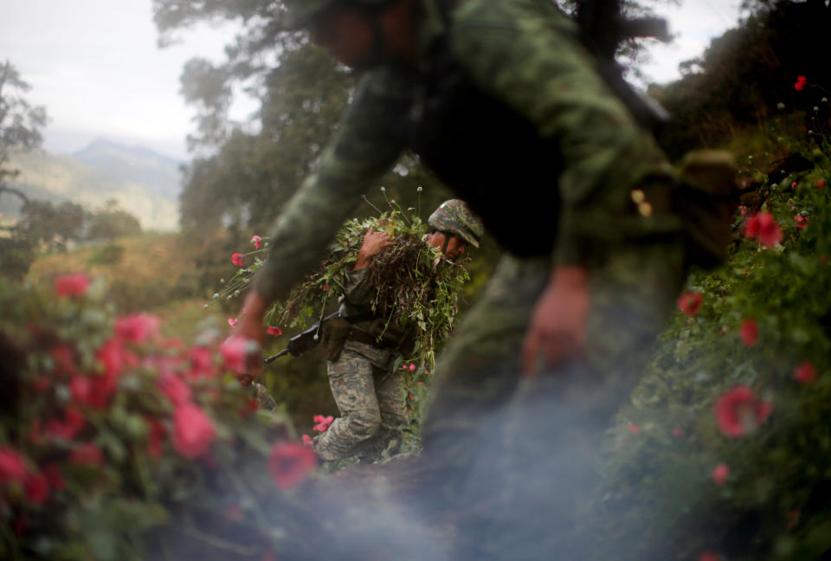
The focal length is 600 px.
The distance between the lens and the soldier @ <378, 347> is 3.08 m.
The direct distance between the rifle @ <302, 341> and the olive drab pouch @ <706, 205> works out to 2.19 m.
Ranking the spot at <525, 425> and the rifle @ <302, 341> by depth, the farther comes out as the rifle @ <302, 341>.
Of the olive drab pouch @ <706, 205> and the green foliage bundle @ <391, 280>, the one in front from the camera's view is the olive drab pouch.
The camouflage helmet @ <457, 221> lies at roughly 2.87 m from the camera.
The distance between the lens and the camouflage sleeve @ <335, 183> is 1.46 m.
